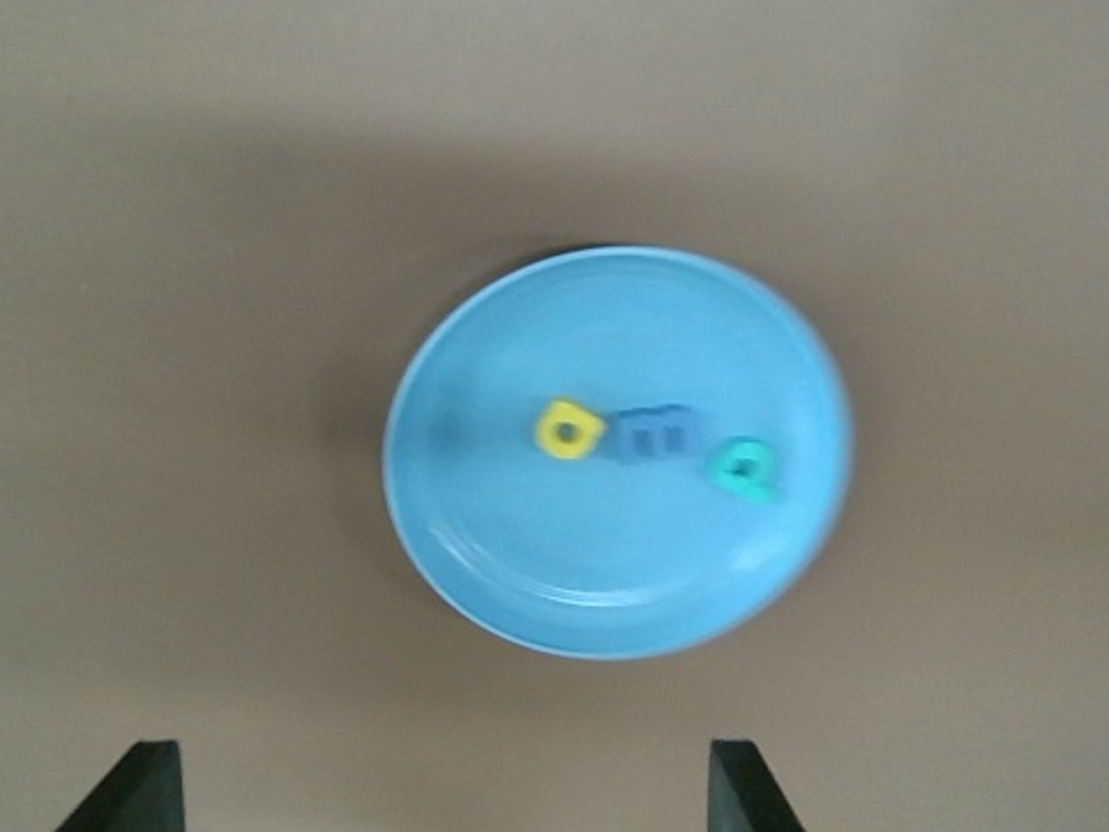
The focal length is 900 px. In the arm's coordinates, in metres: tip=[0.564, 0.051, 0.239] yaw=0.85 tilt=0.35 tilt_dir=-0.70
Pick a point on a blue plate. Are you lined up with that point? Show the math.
Blue plate: pixel (545, 551)
Spot straight below the gripper: (473, 335)
Offset right in the picture ≈ 0.030 m
Offset up in the picture ≈ -0.110 m
Picture right, in the arm's axes = (cos(yaw), sin(yaw)) = (cos(0.85), sin(0.85)) = (0.660, 0.751)
Picture up, in the arm's axes = (-sin(yaw), cos(yaw)) = (-0.751, 0.660)
Move = offset right × picture right + offset up × picture up = 0.030 × (0.660, 0.751) + (-0.110) × (-0.751, 0.660) = (0.102, -0.050) m
Target = tip + move = (0.564, 0.051) + (0.102, -0.050) = (0.666, 0.001) m
Distance to move = √(0.102² + (-0.050)²) = 0.114 m
Lined up (within 0.02 m)? 0.114 ≥ 0.02, so no
